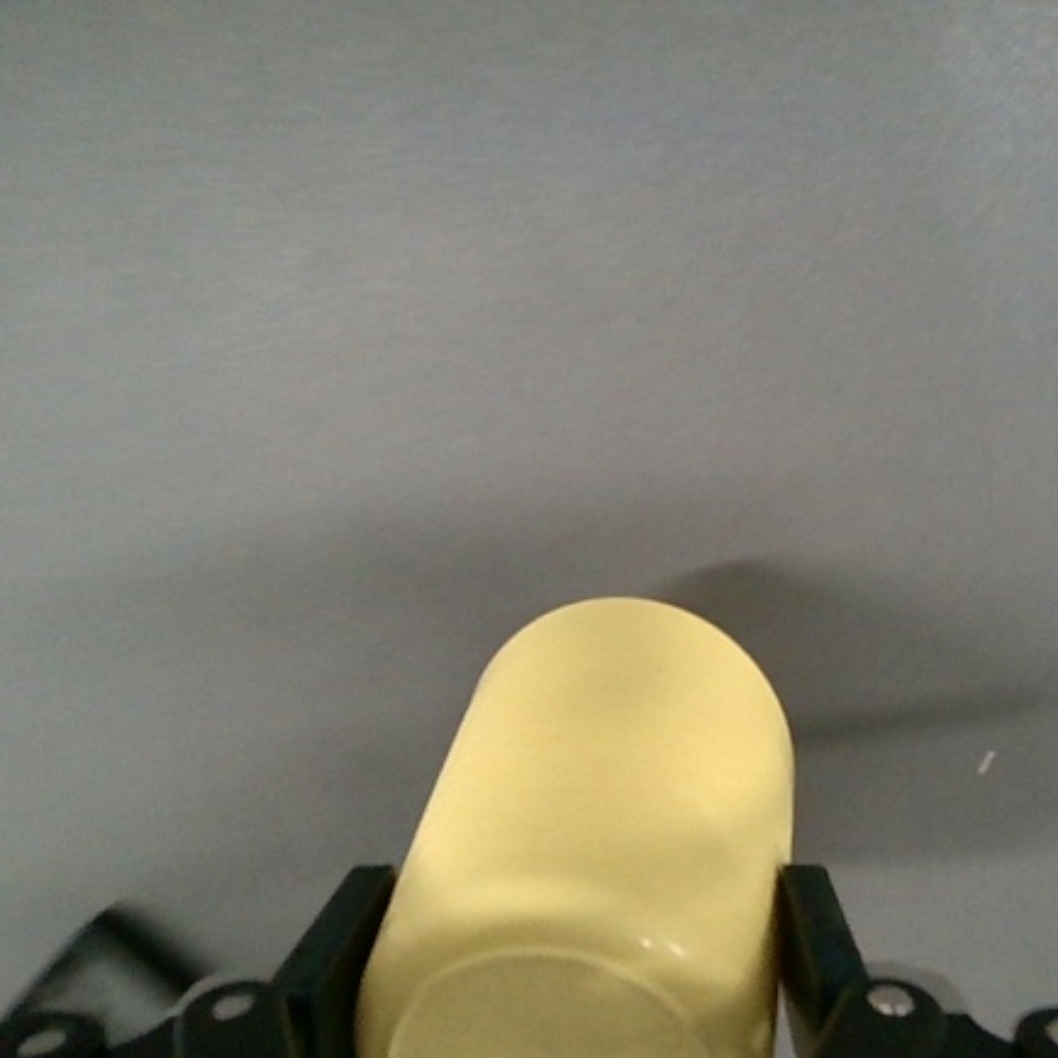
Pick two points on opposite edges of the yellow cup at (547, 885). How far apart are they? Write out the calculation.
Physical size ≈ 5.4 cm
Endpoints: (400, 873), (771, 905)
Apparent size = √((771 - 400)² + (905 - 873)²) = 372 px
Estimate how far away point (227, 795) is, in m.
0.263
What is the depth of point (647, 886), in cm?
12.1
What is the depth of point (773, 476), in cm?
21.2
